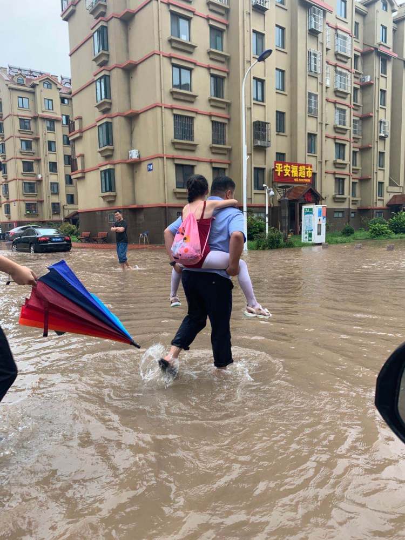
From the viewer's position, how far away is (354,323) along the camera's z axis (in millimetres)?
5910

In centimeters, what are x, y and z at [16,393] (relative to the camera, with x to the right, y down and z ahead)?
(-169, 112, 373)

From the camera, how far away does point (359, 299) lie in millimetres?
7543

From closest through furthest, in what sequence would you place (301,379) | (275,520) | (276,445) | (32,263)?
1. (275,520)
2. (276,445)
3. (301,379)
4. (32,263)

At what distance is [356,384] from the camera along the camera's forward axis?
3.77 meters

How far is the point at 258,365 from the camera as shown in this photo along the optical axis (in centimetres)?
437

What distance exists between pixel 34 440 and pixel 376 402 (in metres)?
2.55

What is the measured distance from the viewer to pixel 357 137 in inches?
1465

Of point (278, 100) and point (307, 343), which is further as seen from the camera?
point (278, 100)

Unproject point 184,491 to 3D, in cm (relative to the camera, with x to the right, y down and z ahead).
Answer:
(-10, 127, 235)

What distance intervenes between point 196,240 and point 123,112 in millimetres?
25053

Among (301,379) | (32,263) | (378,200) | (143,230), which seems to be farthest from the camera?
(378,200)

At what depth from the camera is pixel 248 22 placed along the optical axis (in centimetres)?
2612

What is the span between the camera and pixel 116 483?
7.95 ft

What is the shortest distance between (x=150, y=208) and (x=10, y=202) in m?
27.3

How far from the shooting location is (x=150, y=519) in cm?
212

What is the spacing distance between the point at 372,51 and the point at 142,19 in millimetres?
22087

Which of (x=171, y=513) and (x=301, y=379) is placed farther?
(x=301, y=379)

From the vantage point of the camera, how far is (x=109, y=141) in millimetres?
26531

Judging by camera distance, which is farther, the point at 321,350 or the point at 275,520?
the point at 321,350

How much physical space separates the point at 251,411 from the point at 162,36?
996 inches

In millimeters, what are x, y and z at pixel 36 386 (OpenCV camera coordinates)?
(-1578, 1106, 3895)

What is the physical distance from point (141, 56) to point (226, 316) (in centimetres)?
2526
